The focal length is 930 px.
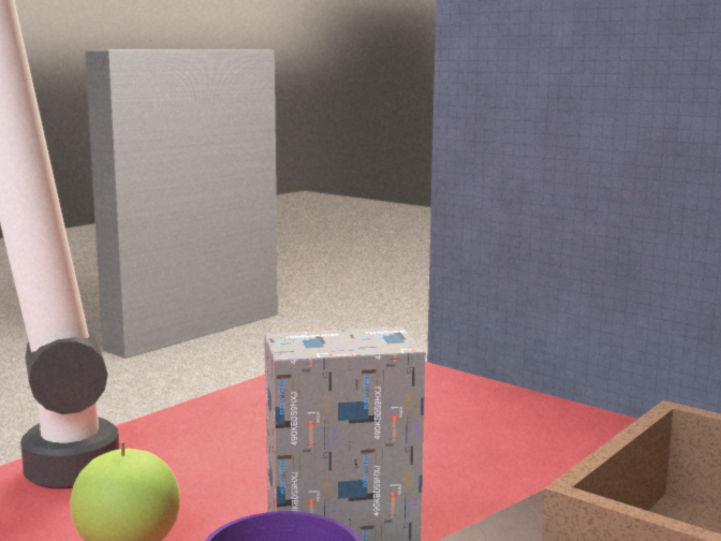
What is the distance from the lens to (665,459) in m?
0.735

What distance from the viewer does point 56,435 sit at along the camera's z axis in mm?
750

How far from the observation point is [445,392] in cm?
97.6

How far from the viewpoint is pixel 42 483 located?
743mm

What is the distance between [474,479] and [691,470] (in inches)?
6.63

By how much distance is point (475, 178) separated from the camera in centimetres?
118.6

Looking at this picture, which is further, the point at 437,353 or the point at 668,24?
the point at 437,353

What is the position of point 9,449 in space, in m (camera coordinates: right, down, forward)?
(-0.911, 0.464, 2.366)

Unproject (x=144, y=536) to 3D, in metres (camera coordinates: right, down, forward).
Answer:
(-0.147, 0.181, 0.625)

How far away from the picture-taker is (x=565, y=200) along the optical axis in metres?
1.111

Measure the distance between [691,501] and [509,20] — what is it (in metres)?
0.618

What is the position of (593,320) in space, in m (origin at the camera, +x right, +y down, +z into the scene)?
(0.276, 0.059, 1.114)

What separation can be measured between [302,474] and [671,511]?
0.310 m

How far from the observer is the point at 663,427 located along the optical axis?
2.360ft

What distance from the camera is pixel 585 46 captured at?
3.486 feet

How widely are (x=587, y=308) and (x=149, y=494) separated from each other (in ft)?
2.134

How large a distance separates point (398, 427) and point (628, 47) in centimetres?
62.0

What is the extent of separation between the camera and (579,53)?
1.068m

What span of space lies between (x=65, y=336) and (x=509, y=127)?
2.059 ft
